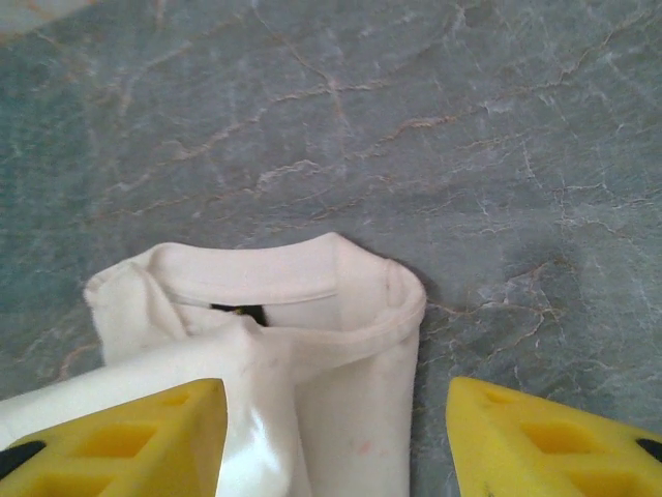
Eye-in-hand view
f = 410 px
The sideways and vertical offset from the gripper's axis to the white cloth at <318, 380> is 0.3 inches left and 2.2 inches down.
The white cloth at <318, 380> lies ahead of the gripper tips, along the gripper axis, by 2.5 inches.
